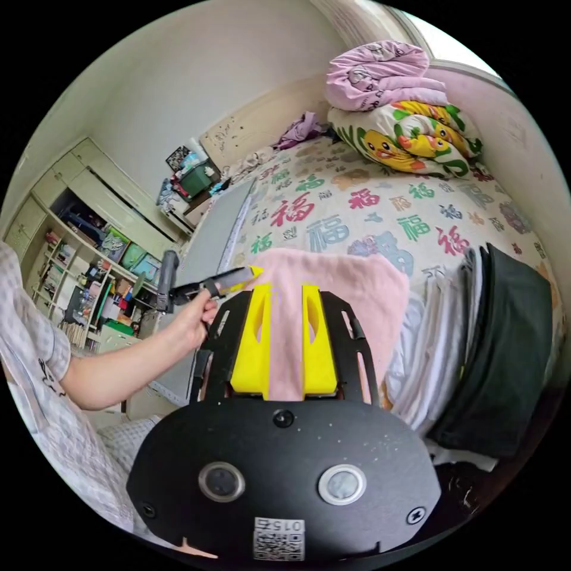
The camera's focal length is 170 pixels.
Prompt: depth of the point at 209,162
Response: ~1.93 metres.

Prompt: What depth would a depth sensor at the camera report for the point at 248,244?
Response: ~0.87 metres.

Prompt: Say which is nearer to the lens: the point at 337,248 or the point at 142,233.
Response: The point at 337,248.

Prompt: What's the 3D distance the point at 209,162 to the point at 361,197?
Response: ~2.48 metres.

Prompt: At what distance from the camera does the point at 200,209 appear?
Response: ~2.06 metres.

